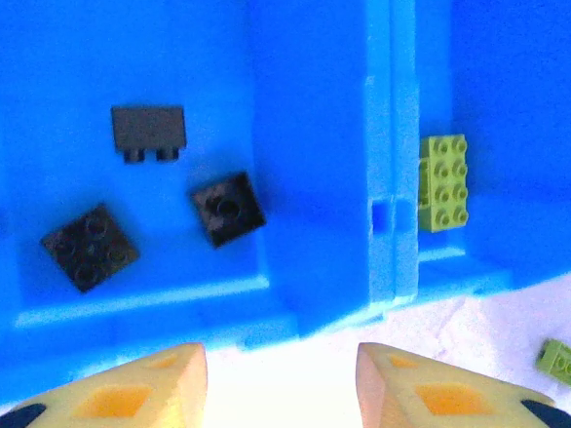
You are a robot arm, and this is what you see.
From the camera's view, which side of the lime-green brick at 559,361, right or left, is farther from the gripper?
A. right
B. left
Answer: A
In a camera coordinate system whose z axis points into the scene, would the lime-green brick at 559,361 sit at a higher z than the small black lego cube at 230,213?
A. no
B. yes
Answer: B
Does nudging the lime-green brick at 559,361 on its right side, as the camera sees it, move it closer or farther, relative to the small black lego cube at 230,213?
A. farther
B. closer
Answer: B
